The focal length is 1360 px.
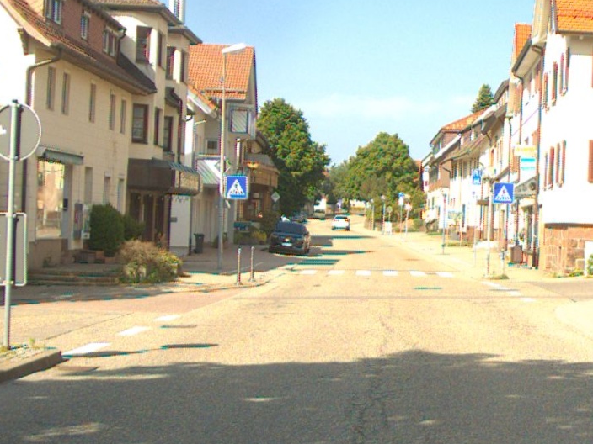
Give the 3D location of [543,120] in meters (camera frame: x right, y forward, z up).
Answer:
(9.35, 50.97, 3.70)

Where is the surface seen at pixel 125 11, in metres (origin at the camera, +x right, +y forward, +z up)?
(-6.14, 50.51, 7.30)

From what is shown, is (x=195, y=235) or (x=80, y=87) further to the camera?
(x=195, y=235)

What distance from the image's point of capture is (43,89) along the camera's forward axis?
38.1 meters

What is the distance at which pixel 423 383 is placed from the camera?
531 inches

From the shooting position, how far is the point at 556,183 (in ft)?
150

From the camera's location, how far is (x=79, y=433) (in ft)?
34.0

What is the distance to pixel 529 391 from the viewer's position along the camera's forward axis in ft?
42.2

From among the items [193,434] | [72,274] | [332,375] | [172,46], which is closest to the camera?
[193,434]

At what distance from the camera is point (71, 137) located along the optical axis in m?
41.4

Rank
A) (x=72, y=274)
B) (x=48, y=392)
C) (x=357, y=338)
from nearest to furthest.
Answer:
(x=48, y=392) → (x=357, y=338) → (x=72, y=274)

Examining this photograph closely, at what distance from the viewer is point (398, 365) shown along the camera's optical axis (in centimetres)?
1532

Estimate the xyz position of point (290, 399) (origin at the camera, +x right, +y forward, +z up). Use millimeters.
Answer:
(-49, 12259, -1513)

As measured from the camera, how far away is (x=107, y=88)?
1814 inches

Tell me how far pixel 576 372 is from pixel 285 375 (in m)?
3.14

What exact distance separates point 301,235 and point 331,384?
58.1 meters

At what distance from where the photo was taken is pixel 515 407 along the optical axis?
38.4ft

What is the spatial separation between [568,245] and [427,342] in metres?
25.2

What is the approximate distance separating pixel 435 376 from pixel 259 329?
6653 mm

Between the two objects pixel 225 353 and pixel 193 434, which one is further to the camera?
pixel 225 353

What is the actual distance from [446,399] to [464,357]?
3.82 meters

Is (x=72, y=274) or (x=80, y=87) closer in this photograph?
(x=72, y=274)

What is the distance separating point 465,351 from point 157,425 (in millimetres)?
7010
